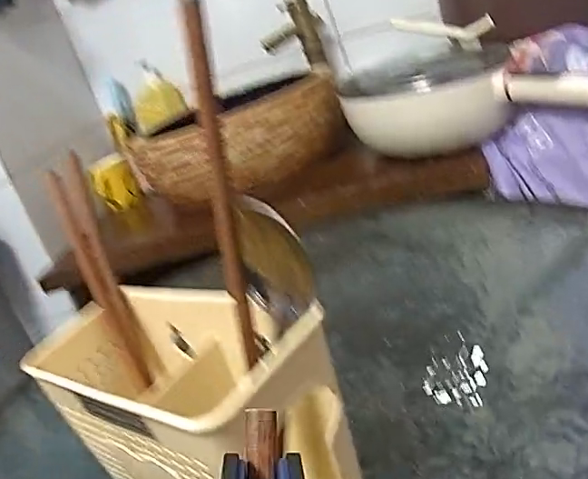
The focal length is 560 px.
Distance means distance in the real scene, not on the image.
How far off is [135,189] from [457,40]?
76.0cm

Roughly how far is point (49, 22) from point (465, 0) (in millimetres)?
920

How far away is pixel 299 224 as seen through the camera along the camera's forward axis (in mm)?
832

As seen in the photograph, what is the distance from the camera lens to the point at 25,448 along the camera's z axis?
47.3 centimetres

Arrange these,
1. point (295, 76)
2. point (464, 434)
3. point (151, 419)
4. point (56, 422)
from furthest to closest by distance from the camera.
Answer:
point (295, 76) > point (56, 422) > point (464, 434) > point (151, 419)

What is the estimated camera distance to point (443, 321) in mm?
452

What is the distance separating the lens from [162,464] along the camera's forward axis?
206 mm

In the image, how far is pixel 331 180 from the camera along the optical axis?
0.869m

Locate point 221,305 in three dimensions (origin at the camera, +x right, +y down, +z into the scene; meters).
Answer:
(-0.032, 0.029, 0.249)

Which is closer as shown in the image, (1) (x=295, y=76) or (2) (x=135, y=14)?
(1) (x=295, y=76)

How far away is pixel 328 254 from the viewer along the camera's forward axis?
643 millimetres

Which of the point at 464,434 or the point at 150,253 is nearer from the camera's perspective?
the point at 464,434

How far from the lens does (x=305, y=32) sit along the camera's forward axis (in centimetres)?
108.7

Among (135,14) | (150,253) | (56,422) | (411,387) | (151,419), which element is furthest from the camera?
(135,14)

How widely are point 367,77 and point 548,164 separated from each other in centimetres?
31.9

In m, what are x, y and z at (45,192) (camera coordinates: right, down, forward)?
(-0.501, -0.109, 1.063)

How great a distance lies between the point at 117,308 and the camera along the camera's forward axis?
29.0 centimetres

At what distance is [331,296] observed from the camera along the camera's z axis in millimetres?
550

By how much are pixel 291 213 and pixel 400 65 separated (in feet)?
1.017

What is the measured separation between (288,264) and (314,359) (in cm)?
3.7

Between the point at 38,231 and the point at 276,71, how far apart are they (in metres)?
0.614

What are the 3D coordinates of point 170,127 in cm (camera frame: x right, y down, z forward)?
(-24.5, -23.0, 110.0)

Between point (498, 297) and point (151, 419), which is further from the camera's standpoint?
point (498, 297)
